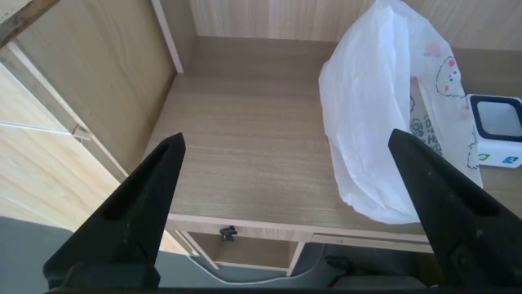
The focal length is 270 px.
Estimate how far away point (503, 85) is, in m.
0.587
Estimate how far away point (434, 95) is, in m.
0.471
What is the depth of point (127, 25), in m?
0.445
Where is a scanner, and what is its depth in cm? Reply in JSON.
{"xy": [497, 122], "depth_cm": 45.0}
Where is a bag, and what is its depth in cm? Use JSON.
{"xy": [383, 122], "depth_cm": 34.8}
